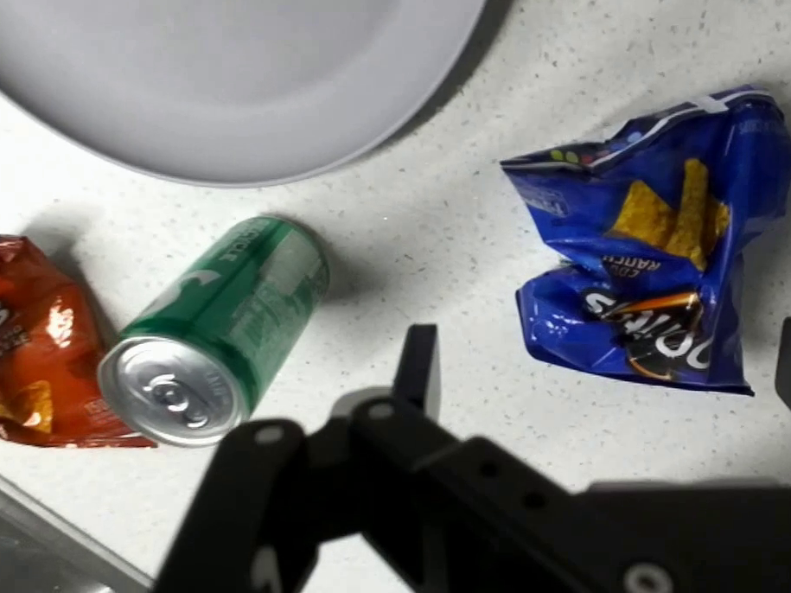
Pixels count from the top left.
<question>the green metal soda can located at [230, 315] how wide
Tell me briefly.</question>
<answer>About 5.4 centimetres across.</answer>
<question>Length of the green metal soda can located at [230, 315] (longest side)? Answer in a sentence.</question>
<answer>I'd guess 11.0 centimetres.</answer>
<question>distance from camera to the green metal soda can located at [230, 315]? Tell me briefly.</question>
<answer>Maybe 24.0 centimetres.</answer>
